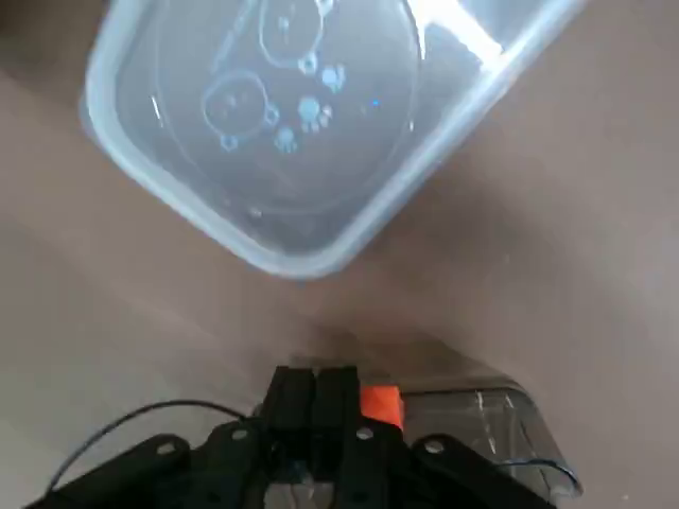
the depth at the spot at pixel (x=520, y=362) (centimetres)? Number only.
17.3
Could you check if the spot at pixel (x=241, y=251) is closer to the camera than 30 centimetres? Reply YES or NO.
YES
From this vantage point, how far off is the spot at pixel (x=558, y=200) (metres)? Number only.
0.145
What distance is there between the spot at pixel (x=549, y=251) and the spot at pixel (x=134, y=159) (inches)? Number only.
6.3
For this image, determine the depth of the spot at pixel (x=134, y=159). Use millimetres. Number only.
154
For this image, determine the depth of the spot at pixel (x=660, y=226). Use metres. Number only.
0.144
